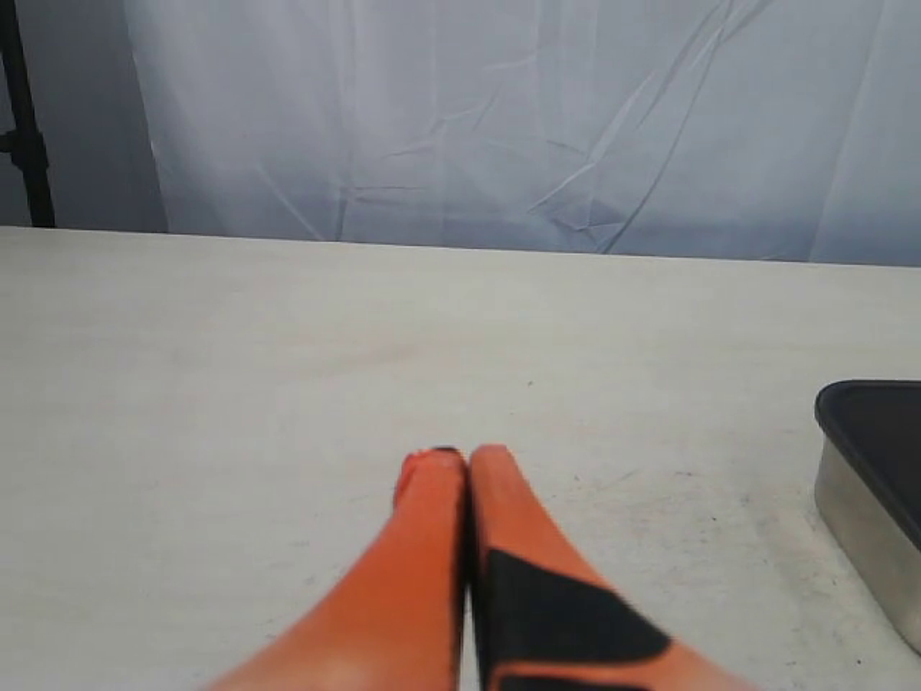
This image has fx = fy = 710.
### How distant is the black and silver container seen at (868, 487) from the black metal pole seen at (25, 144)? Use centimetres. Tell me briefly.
About 74cm apart.

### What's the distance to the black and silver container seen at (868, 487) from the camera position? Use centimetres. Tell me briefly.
Estimated at 32cm.

